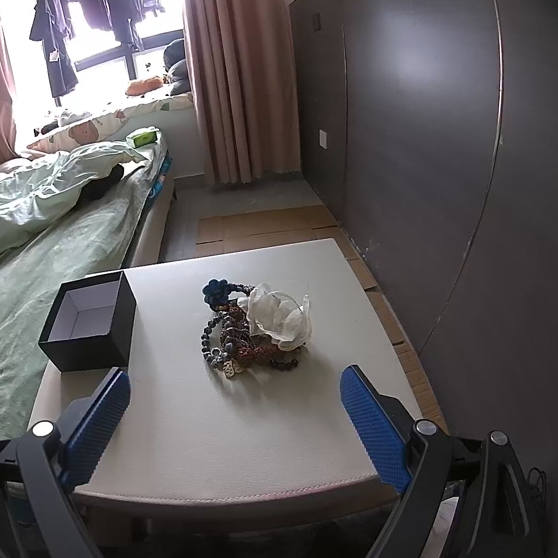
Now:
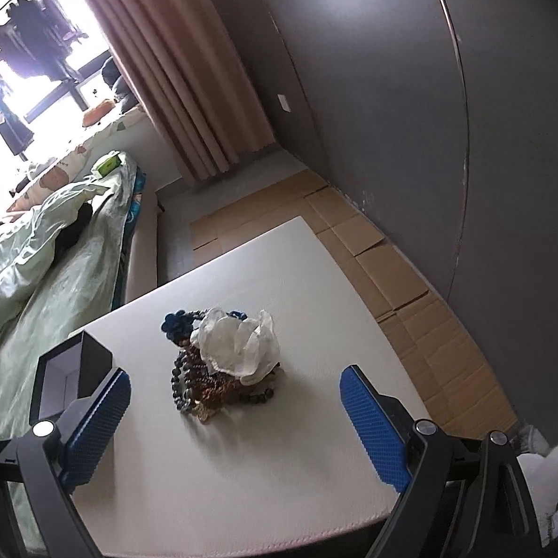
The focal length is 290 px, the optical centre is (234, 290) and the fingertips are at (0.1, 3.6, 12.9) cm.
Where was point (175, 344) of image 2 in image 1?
[210, 307]
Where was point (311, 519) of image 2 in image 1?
[321, 471]
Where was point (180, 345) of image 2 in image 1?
[216, 309]
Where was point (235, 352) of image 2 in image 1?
[275, 323]
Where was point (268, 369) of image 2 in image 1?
[299, 342]
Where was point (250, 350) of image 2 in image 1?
[291, 323]
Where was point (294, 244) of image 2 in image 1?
[323, 259]
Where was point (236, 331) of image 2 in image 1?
[277, 307]
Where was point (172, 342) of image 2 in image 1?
[208, 305]
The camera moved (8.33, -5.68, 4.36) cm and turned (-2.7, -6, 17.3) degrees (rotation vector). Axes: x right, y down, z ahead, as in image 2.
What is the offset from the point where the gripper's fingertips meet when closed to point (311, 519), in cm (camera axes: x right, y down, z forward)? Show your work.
Same point in image 1: (321, 471)
Lens distortion: too large to triangulate
Depth by eye ~ 16.3 cm
Right of the camera ~ 5.9 cm
Down from the camera ~ 17.4 cm
Offset = (right, down, depth) - fingertips = (5.9, 17.4, 16.3) - (0.1, 3.6, 12.9) = (5.8, 13.8, 3.4) cm
If I closed now, would that point be between the fingertips? no
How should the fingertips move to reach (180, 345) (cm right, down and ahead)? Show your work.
Same point in image 1: (216, 309)
Lens distortion: small
Without the rotation = (216, 309) rotated by (2.7, 6, -17.3) degrees = (250, 295)
Shift in x = 250 - 180 = 70 px
Pixels from centre = 250 - 234 = 16 px
Depth = (focal length * move right - pixels from centre * move ahead) / shift = (290 * 8.33 - 16 * 4.36) / 70 = (2415.7 - 69.76) / 70 = 2345.94 / 70 = 33.5 cm
Right of the camera ~ -6.4 cm
Down from the camera ~ 6.5 cm
Offset = (right, down, depth) - fingertips = (-6.4, 6.5, 33.5) - (0.1, 3.6, 12.9) = (-6.5, 2.9, 20.6) cm
If I closed now, would that point be between the fingertips? no
